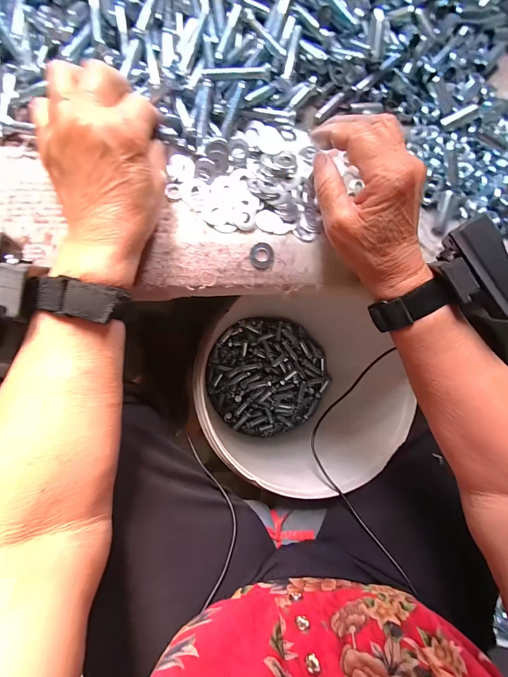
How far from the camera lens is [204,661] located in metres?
0.214

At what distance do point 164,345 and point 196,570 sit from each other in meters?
0.600

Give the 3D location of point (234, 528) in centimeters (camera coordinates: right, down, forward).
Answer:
(-2.2, 20.7, 33.8)

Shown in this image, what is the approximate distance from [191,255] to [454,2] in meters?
0.375

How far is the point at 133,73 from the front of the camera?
0.859 feet

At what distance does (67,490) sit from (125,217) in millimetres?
177

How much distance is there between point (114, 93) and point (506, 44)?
1.325 ft

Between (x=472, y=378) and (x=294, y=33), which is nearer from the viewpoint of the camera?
(x=472, y=378)

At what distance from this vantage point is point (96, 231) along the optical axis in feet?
0.676

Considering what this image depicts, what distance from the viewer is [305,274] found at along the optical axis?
0.909 ft

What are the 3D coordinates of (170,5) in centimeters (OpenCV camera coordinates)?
(-7.5, -30.0, 28.0)

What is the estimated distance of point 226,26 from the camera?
0.261m

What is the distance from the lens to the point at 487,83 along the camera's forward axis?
0.330 m

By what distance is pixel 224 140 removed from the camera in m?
0.270

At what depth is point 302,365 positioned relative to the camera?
0.691 meters

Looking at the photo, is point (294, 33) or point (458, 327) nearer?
point (458, 327)

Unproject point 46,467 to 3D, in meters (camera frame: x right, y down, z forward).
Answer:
(-0.121, 0.076, 0.181)

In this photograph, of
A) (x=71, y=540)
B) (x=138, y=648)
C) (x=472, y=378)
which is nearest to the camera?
(x=71, y=540)

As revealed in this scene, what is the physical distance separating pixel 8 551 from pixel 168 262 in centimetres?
21.0

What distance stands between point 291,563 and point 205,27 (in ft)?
1.682

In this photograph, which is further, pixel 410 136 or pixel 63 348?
pixel 410 136

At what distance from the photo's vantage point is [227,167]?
0.898ft

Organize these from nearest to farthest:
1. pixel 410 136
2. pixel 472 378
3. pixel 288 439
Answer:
1. pixel 472 378
2. pixel 410 136
3. pixel 288 439
